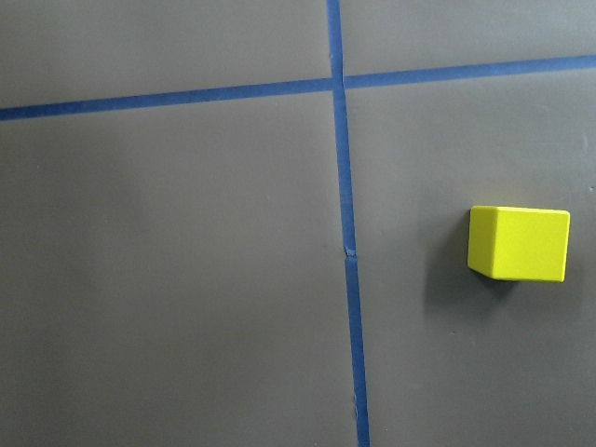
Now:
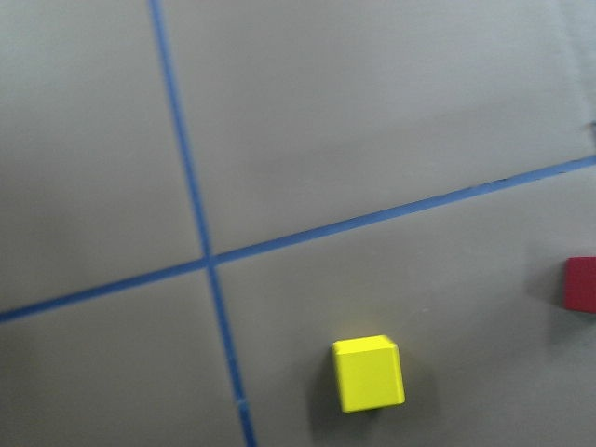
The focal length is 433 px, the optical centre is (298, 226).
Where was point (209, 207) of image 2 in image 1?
[352, 14]
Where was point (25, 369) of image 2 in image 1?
[106, 172]
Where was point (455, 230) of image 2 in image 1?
out of view
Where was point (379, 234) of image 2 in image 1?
[556, 85]
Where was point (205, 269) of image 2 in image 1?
[332, 91]
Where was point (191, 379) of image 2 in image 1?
[296, 218]
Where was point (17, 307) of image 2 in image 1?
[103, 98]
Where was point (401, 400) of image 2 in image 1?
[561, 278]
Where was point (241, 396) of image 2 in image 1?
[352, 247]
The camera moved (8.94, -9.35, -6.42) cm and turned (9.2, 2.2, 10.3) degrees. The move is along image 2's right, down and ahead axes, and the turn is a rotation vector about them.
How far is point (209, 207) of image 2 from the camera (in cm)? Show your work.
Same point in image 1: (352, 14)
Lens distortion: small
Without the rotation = (352, 14) rotated by (-9.2, -2.2, -10.3) degrees = (302, 90)
Parallax in y = 90 - 207 = -117 px
Pixels from centre = 90 - 226 = -136 px
Depth = (focal length * move down - pixels from centre * move ahead) / parallax = (433 * (-9.35) - (-136) * (-6.42)) / (-117) = (-4048.55 - 873.12) / (-117) = -4921.67 / (-117) = 42.1 cm
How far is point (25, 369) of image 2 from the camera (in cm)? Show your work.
Same point in image 1: (106, 172)
Lens distortion: small
Without the rotation = (106, 172) rotated by (-9.2, -2.2, -10.3) degrees = (86, 278)
Parallax in y = 278 - 369 = -91 px
Pixels from centre = 278 - 226 = 52 px
Depth = (focal length * move down - pixels from centre * move ahead) / parallax = (433 * (-9.35) - 52 * (-6.42)) / (-91) = (-4048.55 - (-333.84)) / (-91) = -3714.71 / (-91) = 40.8 cm
